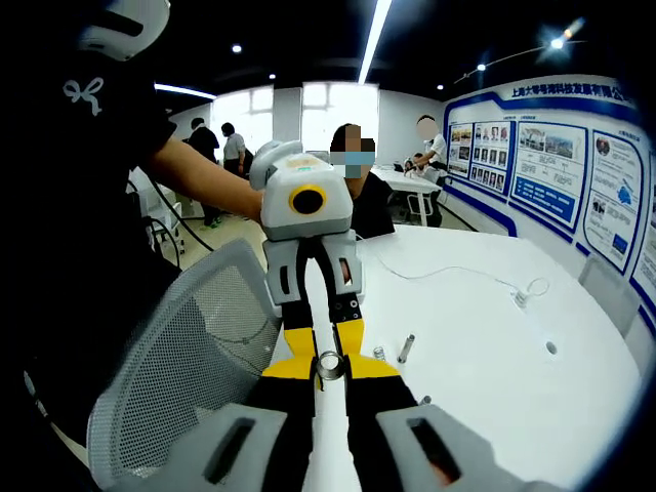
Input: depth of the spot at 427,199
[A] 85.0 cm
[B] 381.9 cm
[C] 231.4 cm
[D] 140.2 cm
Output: C
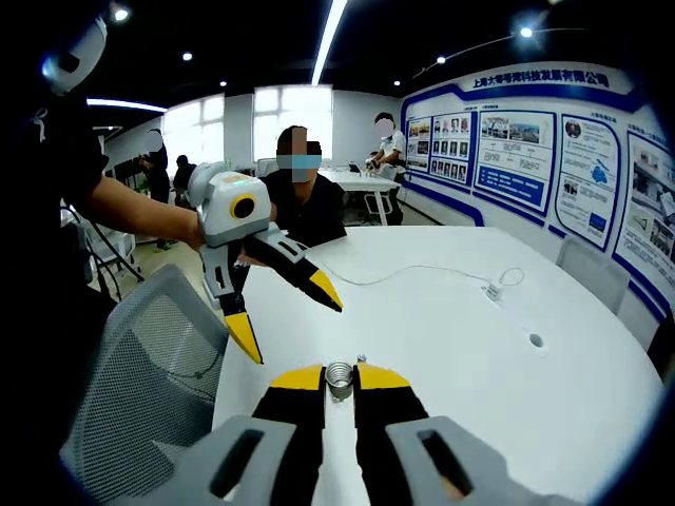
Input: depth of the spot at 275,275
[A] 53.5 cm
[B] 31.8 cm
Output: A
